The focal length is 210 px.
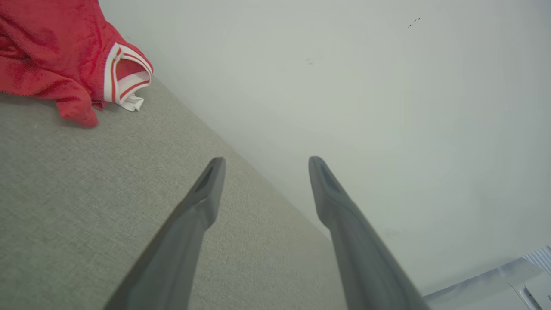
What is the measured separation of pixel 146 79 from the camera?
1.006 feet

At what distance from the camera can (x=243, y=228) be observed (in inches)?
12.32

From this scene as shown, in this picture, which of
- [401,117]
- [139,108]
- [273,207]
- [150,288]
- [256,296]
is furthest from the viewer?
[401,117]

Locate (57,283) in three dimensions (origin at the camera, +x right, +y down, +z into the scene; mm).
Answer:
(-152, 95, 136)

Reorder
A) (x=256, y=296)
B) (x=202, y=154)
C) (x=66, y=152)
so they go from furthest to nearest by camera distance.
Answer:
(x=202, y=154)
(x=256, y=296)
(x=66, y=152)

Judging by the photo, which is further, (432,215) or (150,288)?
(432,215)

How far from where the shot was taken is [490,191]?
73.6 cm

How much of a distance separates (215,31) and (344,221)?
58.9 cm

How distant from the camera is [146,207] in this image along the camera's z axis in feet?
0.713

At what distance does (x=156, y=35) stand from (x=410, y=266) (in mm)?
1274

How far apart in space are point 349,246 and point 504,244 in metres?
1.324

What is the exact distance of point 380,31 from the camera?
0.530m

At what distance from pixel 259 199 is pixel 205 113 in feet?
1.138

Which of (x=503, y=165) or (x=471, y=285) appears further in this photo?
(x=471, y=285)

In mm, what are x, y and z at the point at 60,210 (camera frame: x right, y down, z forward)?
(-172, 50, 160)

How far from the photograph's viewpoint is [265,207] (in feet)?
1.330

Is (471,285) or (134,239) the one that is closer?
(134,239)

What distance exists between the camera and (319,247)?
48.0 cm

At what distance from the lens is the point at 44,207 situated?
153 mm

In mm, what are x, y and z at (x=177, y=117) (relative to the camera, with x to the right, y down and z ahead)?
(-171, -55, 372)

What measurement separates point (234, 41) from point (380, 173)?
607 millimetres

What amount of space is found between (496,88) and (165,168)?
2.876 feet

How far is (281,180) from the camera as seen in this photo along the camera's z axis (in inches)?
28.38
